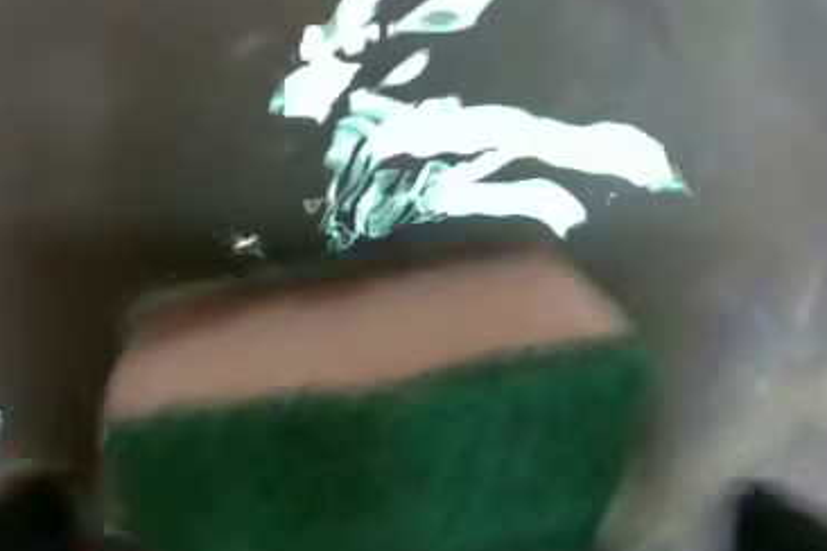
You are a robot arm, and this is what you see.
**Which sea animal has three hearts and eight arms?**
An octopus

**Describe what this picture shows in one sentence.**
A blurry close-up shows a block with a green side and a tan side in front of a shiny grey surface with bright white reflections, with dark shapes at the bottom corners.

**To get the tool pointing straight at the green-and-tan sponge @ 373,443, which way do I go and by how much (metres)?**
0.001 to the left; 0.024 up

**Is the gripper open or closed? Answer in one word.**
Open

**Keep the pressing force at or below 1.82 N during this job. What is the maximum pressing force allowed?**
1.82 N

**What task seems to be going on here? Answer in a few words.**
Probably wiping a surface with a sponge

